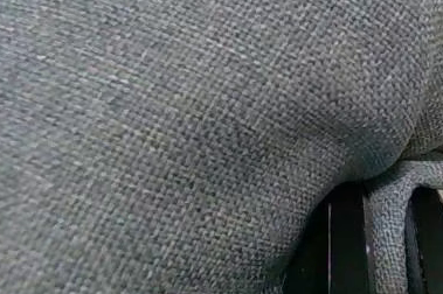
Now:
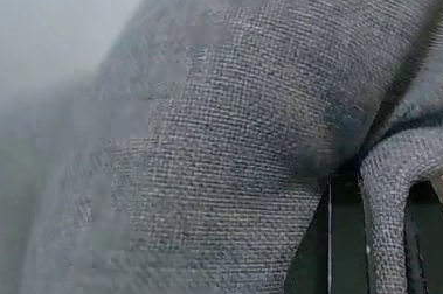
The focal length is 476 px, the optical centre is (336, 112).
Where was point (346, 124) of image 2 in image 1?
moved
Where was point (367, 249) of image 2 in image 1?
on the gripper
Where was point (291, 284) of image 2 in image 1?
on the gripper
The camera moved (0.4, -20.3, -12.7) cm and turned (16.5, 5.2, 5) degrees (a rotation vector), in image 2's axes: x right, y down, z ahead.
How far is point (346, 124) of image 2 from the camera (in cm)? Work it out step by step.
In image 1: it moved, so can't triangulate
Depth by eye ≈ 9.6 cm
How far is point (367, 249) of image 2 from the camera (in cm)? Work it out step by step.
In image 1: it moves with the camera, so can't triangulate
Depth by eye ≈ 7.7 cm
